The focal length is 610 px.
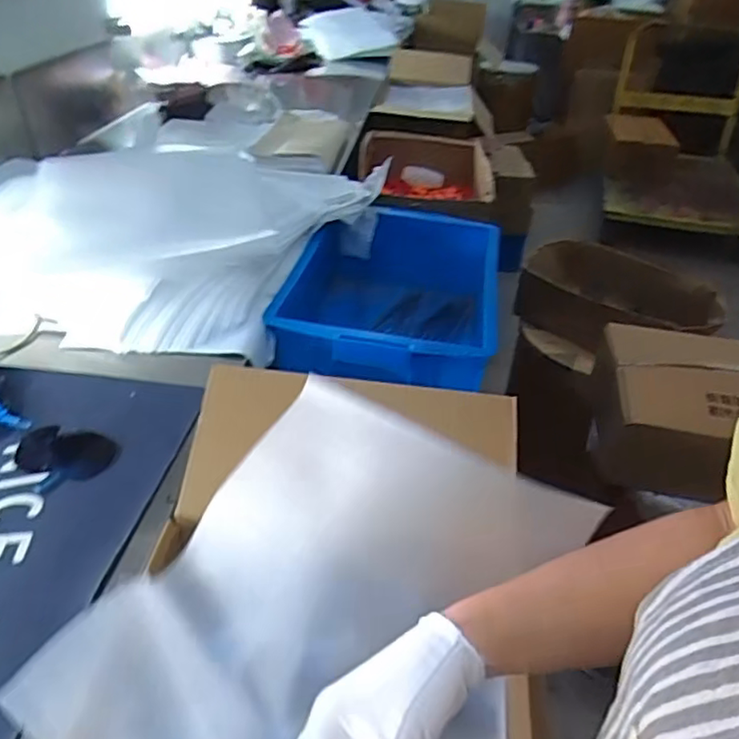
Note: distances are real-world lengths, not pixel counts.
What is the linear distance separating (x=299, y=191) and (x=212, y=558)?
74.0 centimetres

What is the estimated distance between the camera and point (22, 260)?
0.80 meters

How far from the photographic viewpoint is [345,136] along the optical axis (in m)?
1.48

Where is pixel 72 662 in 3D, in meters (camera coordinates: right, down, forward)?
(-0.165, 0.163, 0.338)

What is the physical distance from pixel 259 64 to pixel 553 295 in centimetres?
122.1

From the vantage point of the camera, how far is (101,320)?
2.450ft

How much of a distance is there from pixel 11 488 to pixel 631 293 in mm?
1491

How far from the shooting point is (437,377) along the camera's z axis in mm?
790

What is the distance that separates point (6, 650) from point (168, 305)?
0.42 meters

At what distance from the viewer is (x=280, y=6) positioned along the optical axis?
93.45 inches

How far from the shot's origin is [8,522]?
51.9 cm

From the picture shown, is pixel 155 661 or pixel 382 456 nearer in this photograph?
pixel 155 661

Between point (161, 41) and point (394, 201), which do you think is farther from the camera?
point (161, 41)

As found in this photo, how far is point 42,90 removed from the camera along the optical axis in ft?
4.28

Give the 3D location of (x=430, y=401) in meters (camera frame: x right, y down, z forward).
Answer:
(0.059, 0.032, 0.591)

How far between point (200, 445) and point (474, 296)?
0.69 metres

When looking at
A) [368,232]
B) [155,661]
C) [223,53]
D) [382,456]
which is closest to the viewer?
[155,661]

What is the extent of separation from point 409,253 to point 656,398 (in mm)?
484

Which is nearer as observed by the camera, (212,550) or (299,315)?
(212,550)

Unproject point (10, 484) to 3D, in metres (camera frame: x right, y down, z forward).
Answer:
(-0.325, 0.104, 0.551)

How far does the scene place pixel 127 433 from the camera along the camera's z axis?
1.995ft

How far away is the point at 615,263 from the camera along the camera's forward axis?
68.18 inches

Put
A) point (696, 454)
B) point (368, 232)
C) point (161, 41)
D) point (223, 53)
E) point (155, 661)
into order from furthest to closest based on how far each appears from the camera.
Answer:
point (223, 53), point (161, 41), point (368, 232), point (696, 454), point (155, 661)
